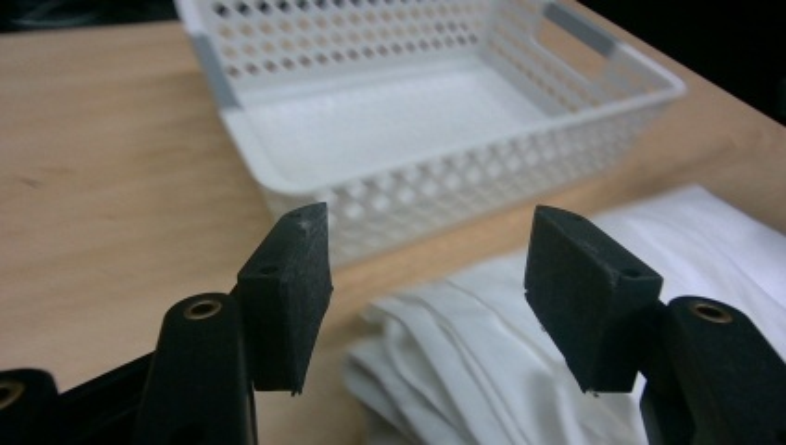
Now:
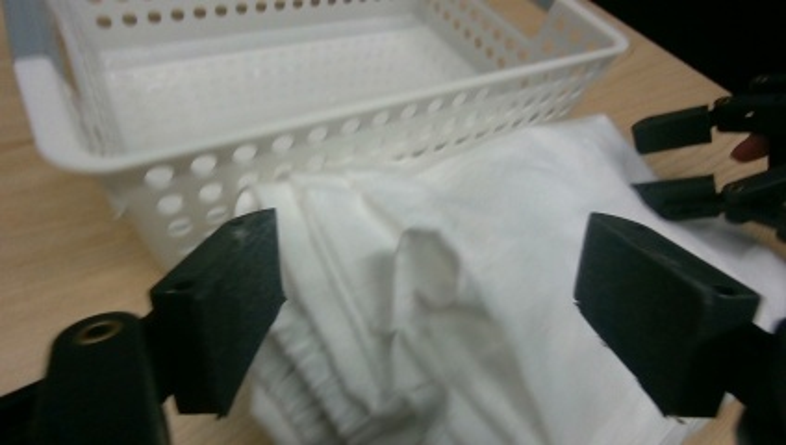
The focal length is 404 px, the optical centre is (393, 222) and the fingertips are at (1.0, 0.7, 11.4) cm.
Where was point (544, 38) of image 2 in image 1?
[604, 80]
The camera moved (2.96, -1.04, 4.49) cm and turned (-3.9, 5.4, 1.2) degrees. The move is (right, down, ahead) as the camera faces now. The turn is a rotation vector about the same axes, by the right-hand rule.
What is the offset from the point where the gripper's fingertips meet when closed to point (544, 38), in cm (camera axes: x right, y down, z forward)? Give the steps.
In image 1: (604, 80)
Lens distortion: small, but the parallax is too slight for a reliable depth
Depth ≈ 28.3 cm
Right of the camera ≈ 10.7 cm
Down from the camera ≈ -13.1 cm
Offset = (right, down, depth) - fingertips = (10.7, -13.1, 28.3) - (1.0, 0.7, 11.4) = (9.7, -13.8, 16.9) cm
Between the fingers? no
